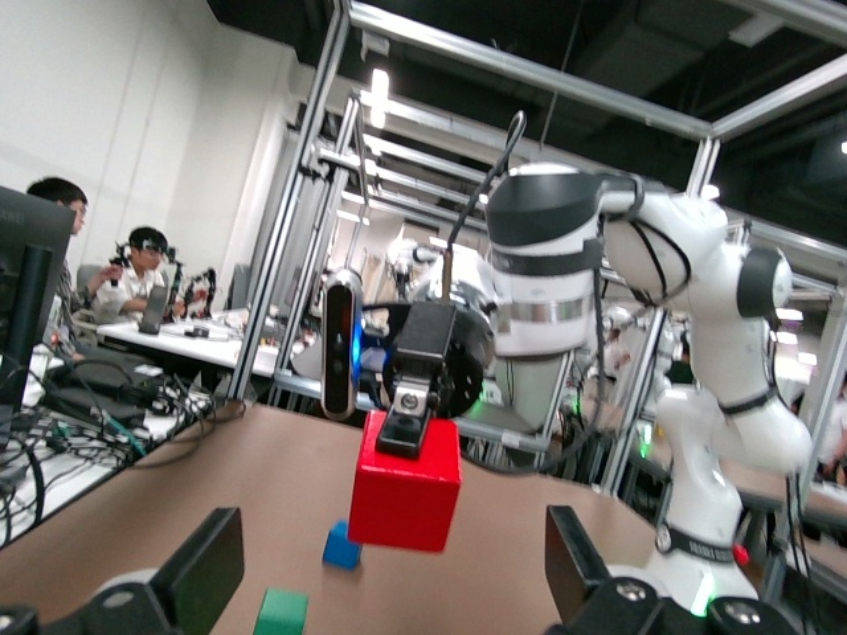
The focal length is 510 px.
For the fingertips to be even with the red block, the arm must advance 0.16 meters.
